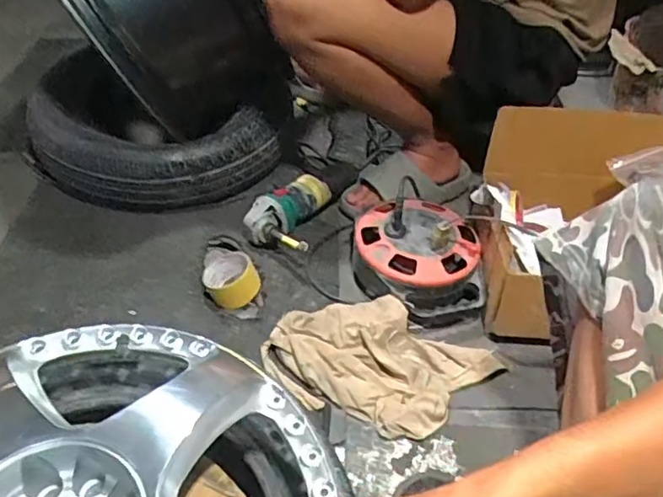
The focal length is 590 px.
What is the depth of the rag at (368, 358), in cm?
85.2
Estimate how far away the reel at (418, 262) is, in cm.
96.7
